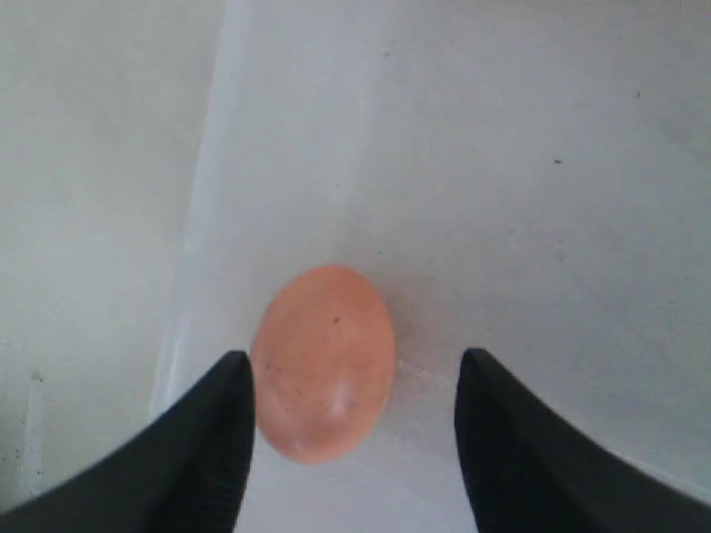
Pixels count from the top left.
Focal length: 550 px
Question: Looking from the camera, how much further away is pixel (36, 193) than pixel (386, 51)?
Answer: about 9.9 centimeters

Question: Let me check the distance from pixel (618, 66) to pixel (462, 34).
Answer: about 4.6 centimeters

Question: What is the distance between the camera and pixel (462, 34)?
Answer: about 17.0 centimeters

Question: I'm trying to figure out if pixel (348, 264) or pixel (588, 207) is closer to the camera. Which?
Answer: pixel (588, 207)

